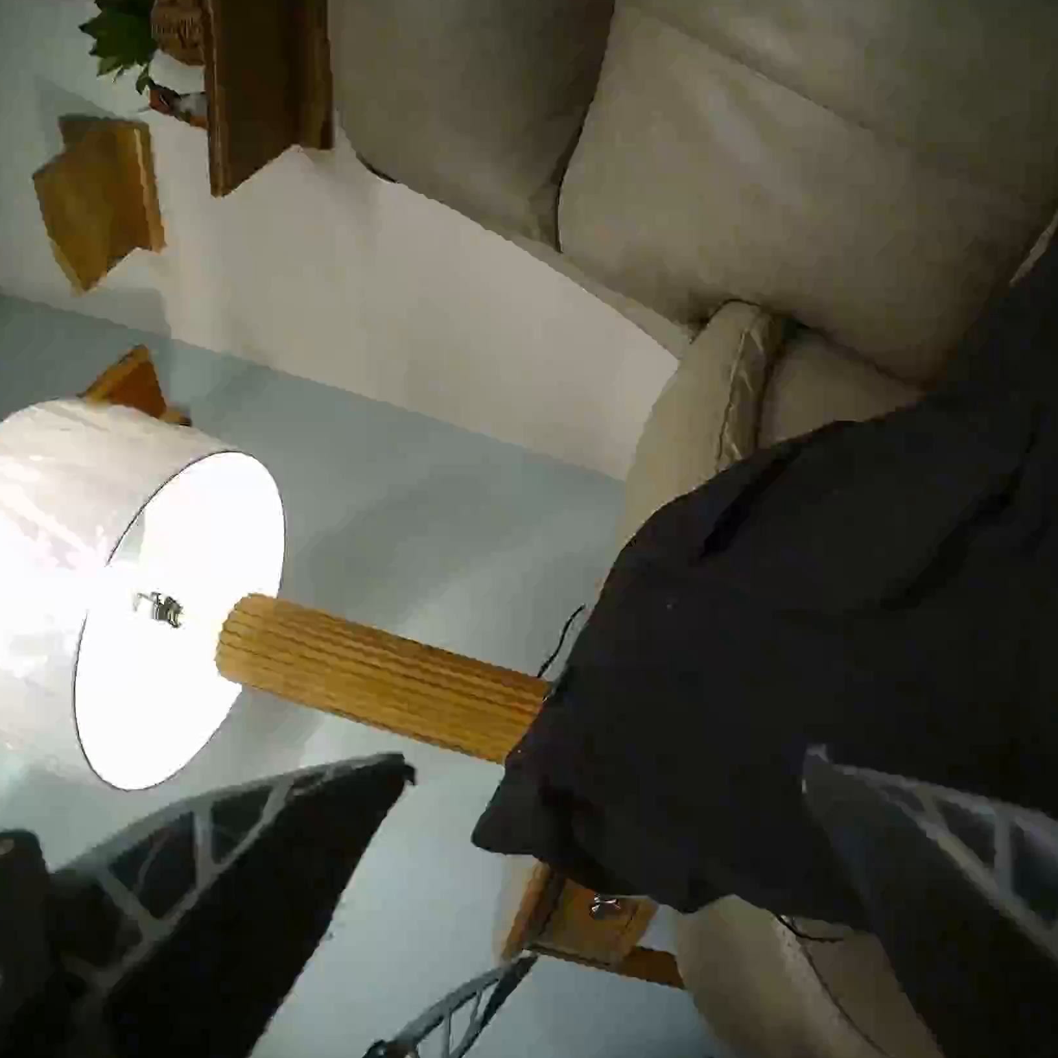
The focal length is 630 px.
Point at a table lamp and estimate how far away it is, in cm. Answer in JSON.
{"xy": [129, 651], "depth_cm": 79.4}
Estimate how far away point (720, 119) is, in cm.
40.4
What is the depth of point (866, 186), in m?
0.38
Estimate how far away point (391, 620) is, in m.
1.24
